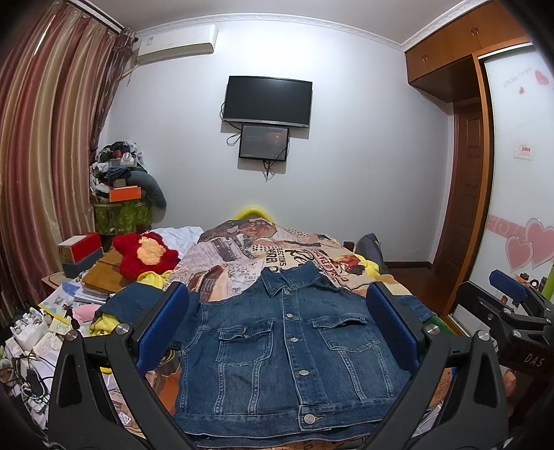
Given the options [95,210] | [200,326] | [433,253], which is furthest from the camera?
[433,253]

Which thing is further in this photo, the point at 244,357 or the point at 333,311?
the point at 333,311

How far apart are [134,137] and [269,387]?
230.5cm

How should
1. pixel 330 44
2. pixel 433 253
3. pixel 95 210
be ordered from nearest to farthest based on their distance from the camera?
1. pixel 95 210
2. pixel 330 44
3. pixel 433 253

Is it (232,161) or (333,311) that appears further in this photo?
(232,161)

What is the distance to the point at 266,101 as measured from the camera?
1606 mm

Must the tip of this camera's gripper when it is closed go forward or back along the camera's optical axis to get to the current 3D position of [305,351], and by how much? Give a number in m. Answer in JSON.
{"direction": "forward", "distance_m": 0.223}

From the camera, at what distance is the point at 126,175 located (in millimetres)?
1400

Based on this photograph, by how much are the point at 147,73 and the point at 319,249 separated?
7.734ft

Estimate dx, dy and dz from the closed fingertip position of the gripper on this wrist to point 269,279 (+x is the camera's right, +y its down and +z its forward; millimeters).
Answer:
(-26, 138, 500)

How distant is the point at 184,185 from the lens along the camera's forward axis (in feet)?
5.99

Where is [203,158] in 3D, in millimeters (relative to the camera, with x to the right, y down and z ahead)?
(-674, -581, 1772)

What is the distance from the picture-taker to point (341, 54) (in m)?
1.54

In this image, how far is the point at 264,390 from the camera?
0.863 ft

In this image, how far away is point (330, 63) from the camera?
61.72 inches

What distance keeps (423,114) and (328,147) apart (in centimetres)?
125.4

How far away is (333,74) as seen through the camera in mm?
1601

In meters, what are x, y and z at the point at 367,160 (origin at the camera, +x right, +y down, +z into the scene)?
(0.838, -0.581, 1.819)

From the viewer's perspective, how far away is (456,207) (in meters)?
1.70

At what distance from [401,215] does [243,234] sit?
67.80 inches

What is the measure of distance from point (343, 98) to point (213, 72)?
1235 millimetres

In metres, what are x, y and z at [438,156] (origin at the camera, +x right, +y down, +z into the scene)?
(1.805, -0.745, 1.805)

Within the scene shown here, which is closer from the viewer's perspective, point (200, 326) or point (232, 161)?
point (200, 326)

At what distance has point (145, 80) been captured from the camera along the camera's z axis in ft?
4.98

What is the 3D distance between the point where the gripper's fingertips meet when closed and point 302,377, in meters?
0.27

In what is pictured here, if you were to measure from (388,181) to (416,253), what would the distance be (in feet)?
3.14

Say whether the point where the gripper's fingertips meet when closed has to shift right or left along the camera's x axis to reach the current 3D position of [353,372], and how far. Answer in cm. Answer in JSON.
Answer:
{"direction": "right", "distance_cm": 12.9}
